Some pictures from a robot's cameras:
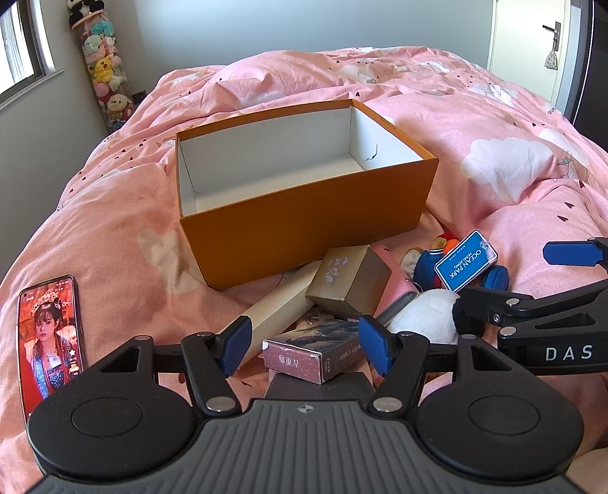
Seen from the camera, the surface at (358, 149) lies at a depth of 46 centimeters.
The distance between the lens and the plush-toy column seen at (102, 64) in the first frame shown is 122 centimeters.
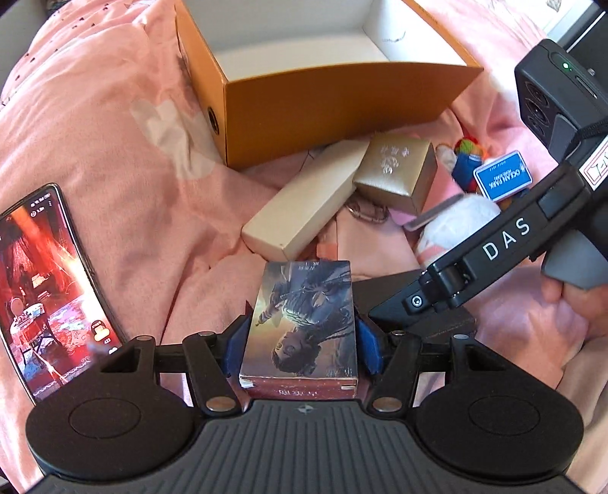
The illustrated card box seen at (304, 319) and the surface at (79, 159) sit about 17 centimeters from each other.
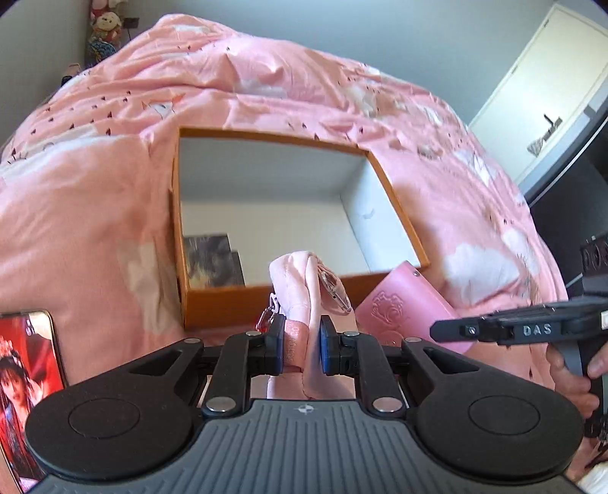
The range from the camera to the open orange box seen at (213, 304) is 24 centimeters.
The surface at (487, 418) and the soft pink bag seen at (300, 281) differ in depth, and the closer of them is the surface at (487, 418).
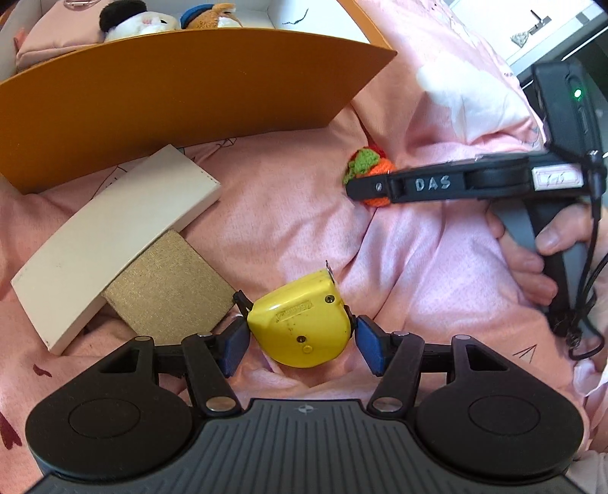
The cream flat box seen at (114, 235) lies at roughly 14 centimeters from the camera.
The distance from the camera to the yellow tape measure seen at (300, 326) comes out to 13 centimeters.
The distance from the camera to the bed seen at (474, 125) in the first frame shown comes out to 36 centimeters.
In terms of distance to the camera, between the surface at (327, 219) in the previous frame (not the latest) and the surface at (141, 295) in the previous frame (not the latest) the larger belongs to the surface at (327, 219) in the previous frame (not the latest).
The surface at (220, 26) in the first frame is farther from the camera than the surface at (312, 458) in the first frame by 139 centimeters.
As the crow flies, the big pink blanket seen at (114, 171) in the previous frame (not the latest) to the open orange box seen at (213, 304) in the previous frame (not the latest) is 20 centimeters.
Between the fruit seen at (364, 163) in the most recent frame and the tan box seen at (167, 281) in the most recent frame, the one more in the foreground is the tan box.
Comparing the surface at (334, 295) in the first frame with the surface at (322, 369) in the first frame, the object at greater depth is the surface at (334, 295) in the first frame.
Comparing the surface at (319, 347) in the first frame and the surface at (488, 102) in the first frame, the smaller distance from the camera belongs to the surface at (319, 347) in the first frame.
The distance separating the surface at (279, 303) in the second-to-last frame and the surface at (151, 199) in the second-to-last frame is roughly 29 centimeters.
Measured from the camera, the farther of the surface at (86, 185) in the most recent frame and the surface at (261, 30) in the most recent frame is the surface at (86, 185) in the most recent frame.
